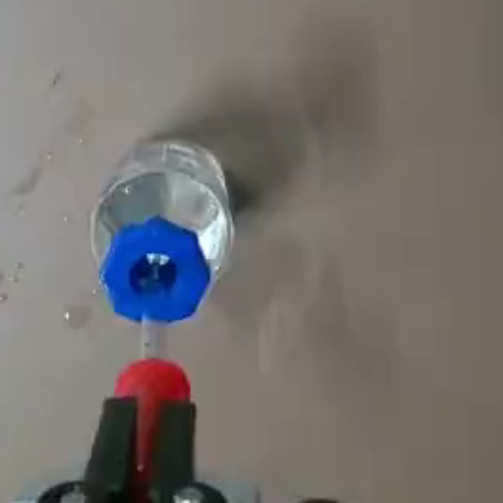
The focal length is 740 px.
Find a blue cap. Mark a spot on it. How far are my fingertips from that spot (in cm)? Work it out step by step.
Where the fingertips would meet: at (152, 436), depth ~ 15.6 cm
Blue cap: at (155, 269), depth ~ 24.6 cm
Ahead = object depth - fingertip depth = 24.6 - 15.6 = 9.0 cm
Right of the fingertips ~ -0.4 cm
Down from the fingertips ~ -2.4 cm
Straight-line distance = sqrt(ahead**2 + right**2 + down**2) = sqrt(9.0**2 + (-0.4)**2 + (-2.4)**2) = 9.3 cm
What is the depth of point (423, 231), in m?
0.350
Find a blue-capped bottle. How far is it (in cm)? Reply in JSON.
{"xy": [162, 218], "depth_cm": 25.6}
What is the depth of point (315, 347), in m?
0.363
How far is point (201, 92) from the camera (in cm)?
33.2
